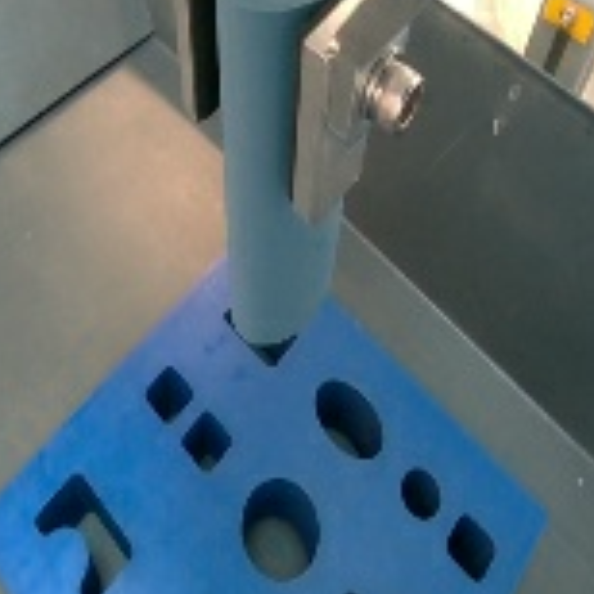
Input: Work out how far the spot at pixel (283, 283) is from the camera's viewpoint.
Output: roughly 0.174 meters
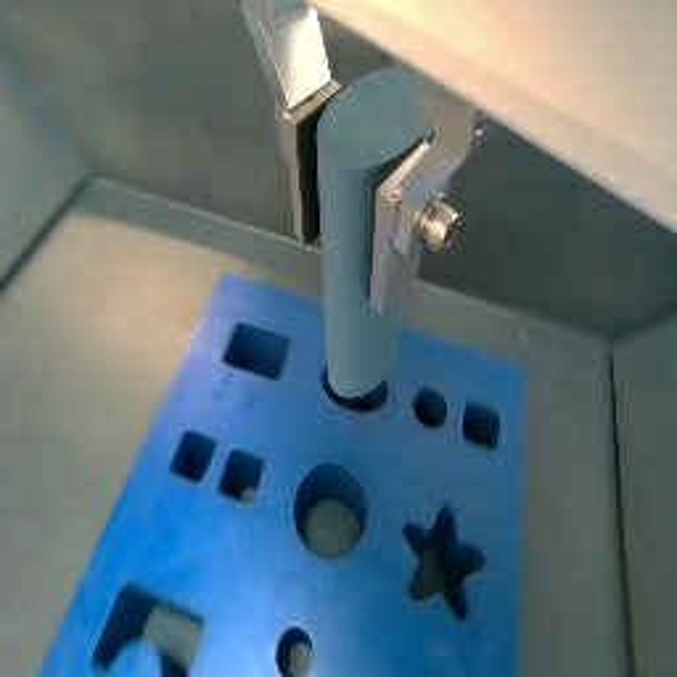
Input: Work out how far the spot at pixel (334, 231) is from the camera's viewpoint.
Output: roughly 0.134 meters
